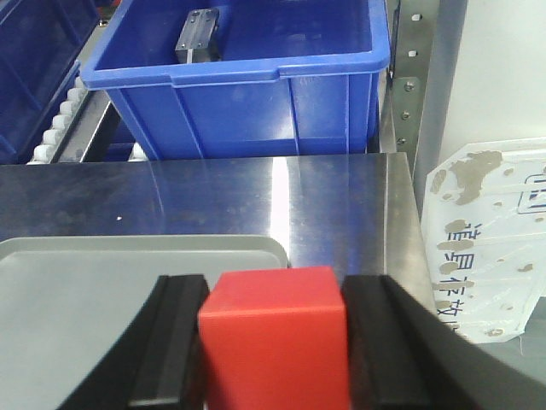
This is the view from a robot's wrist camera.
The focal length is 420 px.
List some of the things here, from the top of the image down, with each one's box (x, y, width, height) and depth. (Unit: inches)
blue plastic bin: [82, 0, 307, 160], 18.4 in
blue plastic bin: [0, 0, 98, 164], 29.6 in
gray metal part: [414, 0, 54, 214], 27.2 in
gray metal part: [387, 0, 53, 173], 22.9 in
gray metal part: [175, 8, 44, 55], 28.5 in
gray metal part: [379, 79, 18, 74], 22.9 in
gray metal part: [52, 91, 68, 71], 26.4 in
gray metal part: [384, 155, 49, 155], 16.7 in
gray tray: [0, 235, 288, 175], 17.2 in

